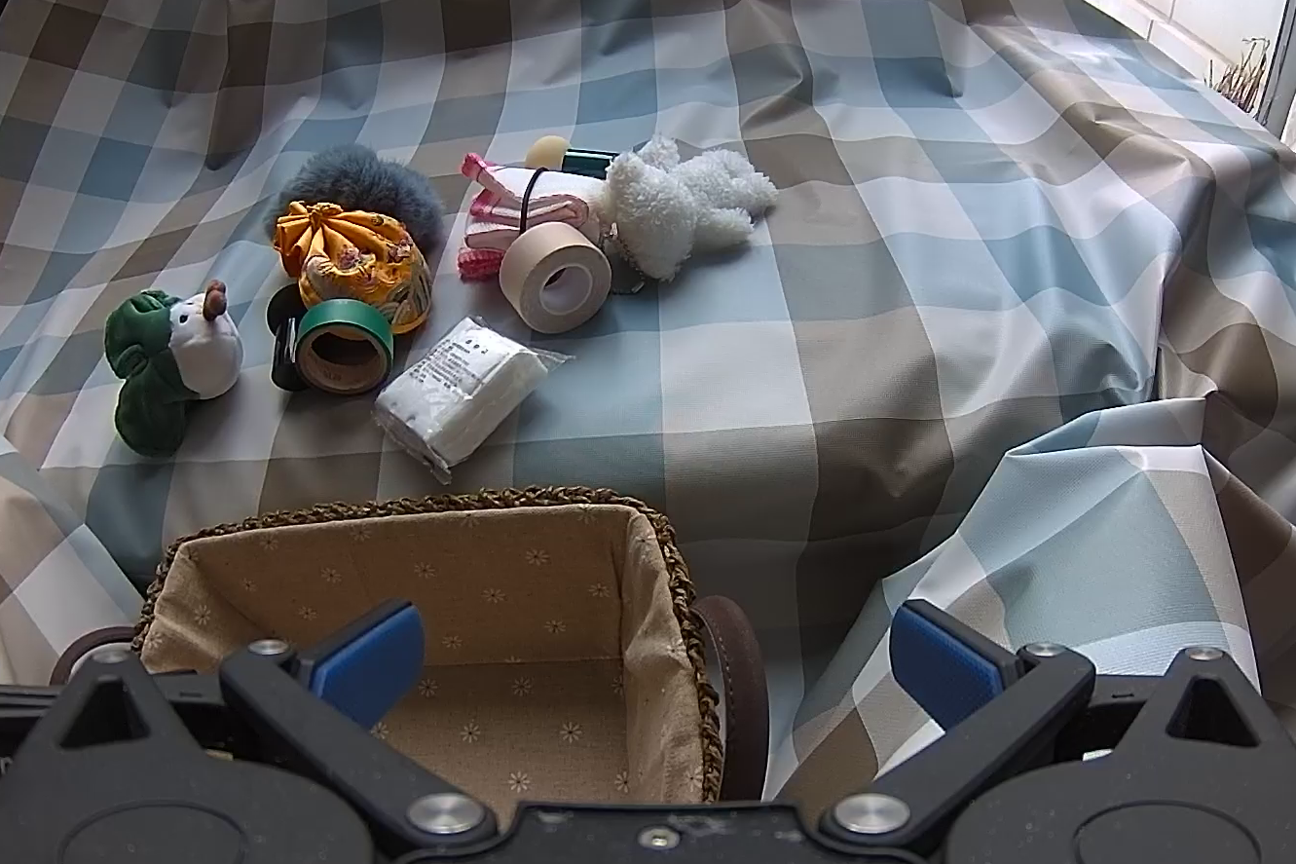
[request] With y measured upward from the image's bottom edge, which of the white fluffy plush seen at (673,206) or the green tape roll seen at (343,352) comes first when sorting by y ascending?
[reply] the green tape roll
[request] If the photo were rotated 180 degrees, which side would the green plush toy end up on, left or right?
[reply] right
[request] From the camera's spot, on which side of the white fluffy plush should I tell someone to look for the green tape roll seen at (343,352), right or left?
[reply] left
[request] If I put my fingers on the left side of the white fluffy plush, from the camera's view, are they between the white fluffy plush and the green tape roll seen at (343,352)?
[reply] yes
[request] If you cropped rows off the top of the photo one at a time, which of the white fluffy plush or the green tape roll seen at (343,352) would disappear first?
[reply] the white fluffy plush
[request] Looking through the camera, which side of the white packet seen at (446,404) does the green plush toy sit on, left or right?
[reply] left
